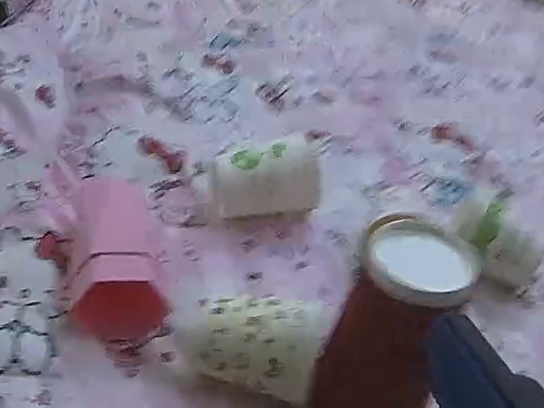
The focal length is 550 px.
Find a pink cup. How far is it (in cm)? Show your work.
Position in the image: (114, 265)
Endpoints: (69, 262), (158, 257)
Apparent size = √((158 − 69)² + (262 − 257)²) = 89 px
True size ≈ 6.0 cm
Distance from the camera = focal length × true size / apparent size = 550 × 6.0 / 89 = 37.1 cm
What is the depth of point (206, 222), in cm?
45.5
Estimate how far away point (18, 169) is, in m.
0.472
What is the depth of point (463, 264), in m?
0.254
